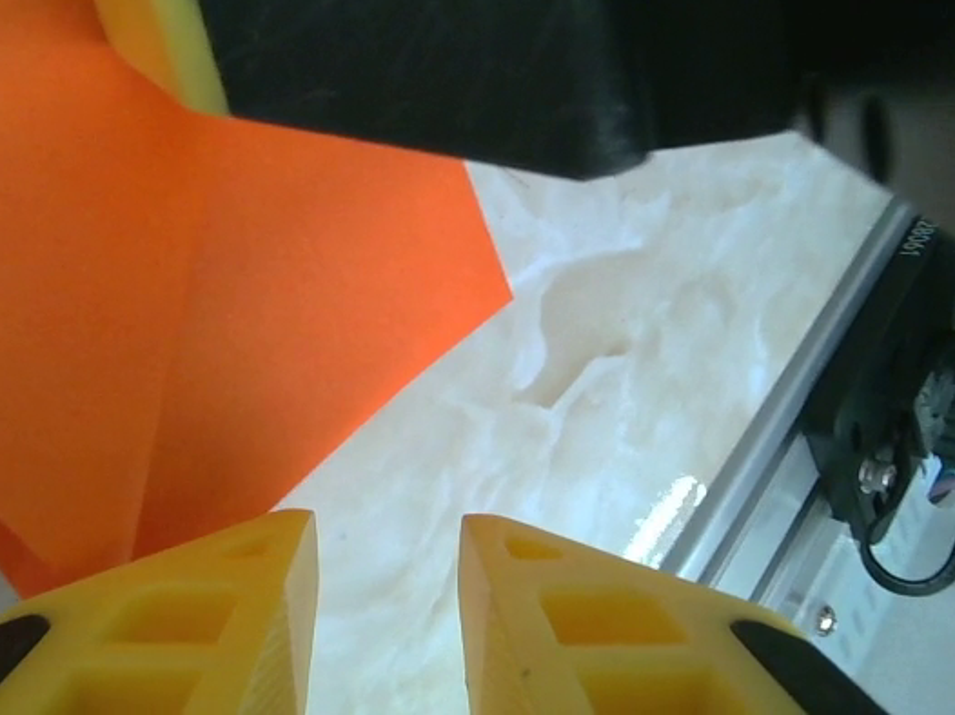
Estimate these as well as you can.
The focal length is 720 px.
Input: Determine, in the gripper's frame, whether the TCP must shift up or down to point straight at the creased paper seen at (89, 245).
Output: Move up.
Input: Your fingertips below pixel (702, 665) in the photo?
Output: No.
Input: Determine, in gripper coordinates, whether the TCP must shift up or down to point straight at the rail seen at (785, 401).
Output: The gripper should go down.
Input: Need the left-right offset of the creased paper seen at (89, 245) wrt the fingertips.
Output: Something like 4.0cm to the left.
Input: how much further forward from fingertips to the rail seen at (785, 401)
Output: 10.9cm ahead.
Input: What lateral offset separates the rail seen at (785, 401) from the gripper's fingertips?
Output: From here, 12.0cm to the right.
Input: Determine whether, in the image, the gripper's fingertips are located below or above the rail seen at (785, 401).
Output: The gripper's fingertips appear below the rail seen at (785, 401) in the image.
